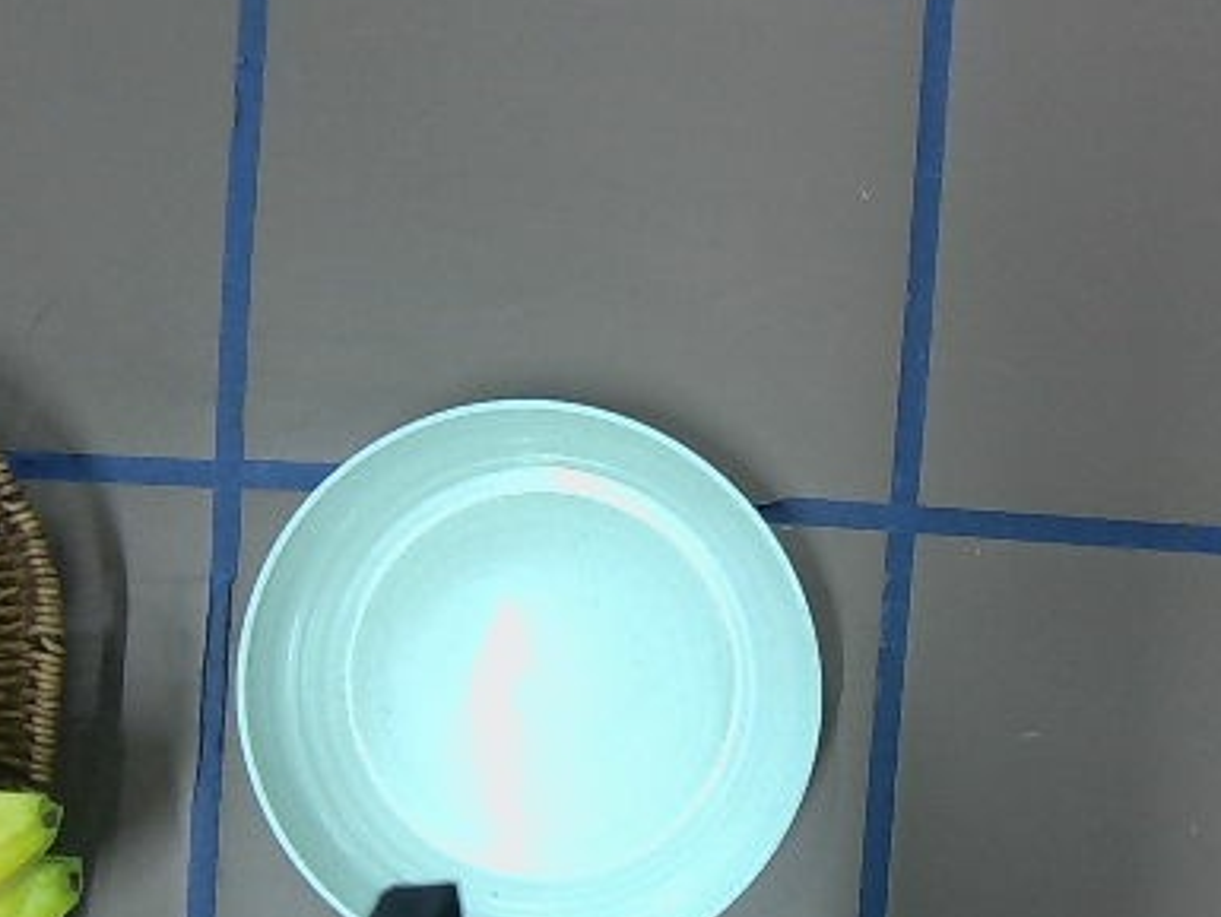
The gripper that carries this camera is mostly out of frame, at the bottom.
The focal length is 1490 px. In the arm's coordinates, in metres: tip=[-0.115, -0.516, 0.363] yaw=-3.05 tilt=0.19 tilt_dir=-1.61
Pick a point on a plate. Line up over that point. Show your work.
Plate: pixel (528, 677)
Where the gripper would land: (835, 643)
Error right in the picture ≈ -0.108 m
Error up in the picture ≈ -0.011 m
Picture right, in the arm's axes = (cos(yaw), sin(yaw)) = (cos(-3.05), sin(-3.05)) = (-0.996, -0.091)
Picture up, in the arm's axes = (-sin(yaw), cos(yaw)) = (0.091, -0.996)
Move = error right × picture right + error up × picture up = -0.108 × (-0.996, -0.091) + (-0.011) × (0.091, -0.996) = (0.107, 0.021) m
Goal = tip + move = (-0.115, -0.516) + (0.107, 0.021) = (-0.008, -0.495) m
Length of the move = √(0.107² + 0.021²) = 0.109 m
Lined up before moving (within 0.02 m)? 0.109 ≥ 0.02, so no
